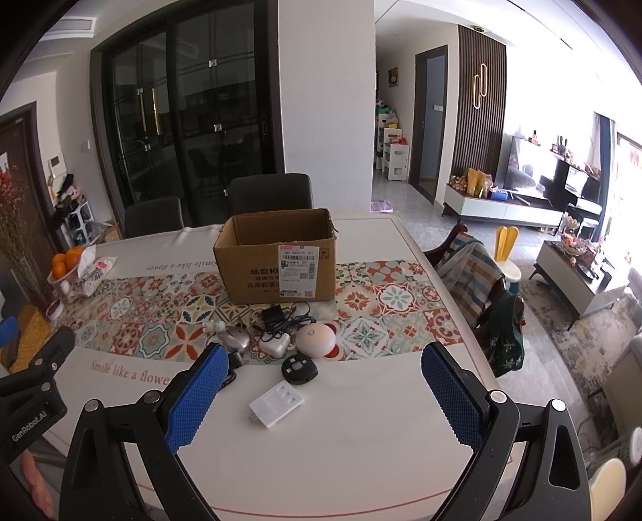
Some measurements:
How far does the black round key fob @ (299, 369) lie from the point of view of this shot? About 37.7 centimetres
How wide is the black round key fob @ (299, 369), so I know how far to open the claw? About 5.6 centimetres
